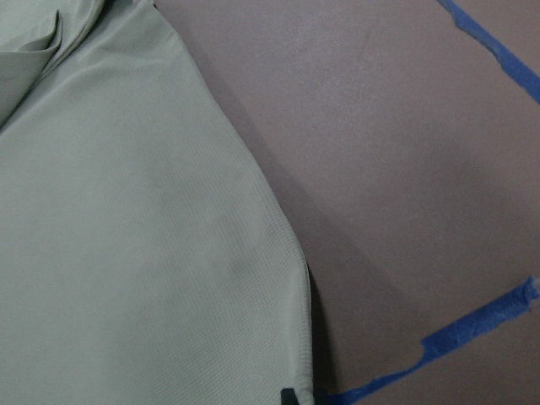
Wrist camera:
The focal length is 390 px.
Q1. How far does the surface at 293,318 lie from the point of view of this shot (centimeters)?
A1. approximately 19.7 centimeters

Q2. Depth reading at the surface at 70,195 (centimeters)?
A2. approximately 29.4 centimeters

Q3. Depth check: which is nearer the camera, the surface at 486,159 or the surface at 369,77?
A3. the surface at 486,159

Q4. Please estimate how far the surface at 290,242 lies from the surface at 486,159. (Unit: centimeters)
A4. approximately 11.0 centimeters

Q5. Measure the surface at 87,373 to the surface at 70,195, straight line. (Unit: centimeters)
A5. approximately 12.9 centimeters

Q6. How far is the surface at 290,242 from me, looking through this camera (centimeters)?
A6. approximately 21.3 centimeters

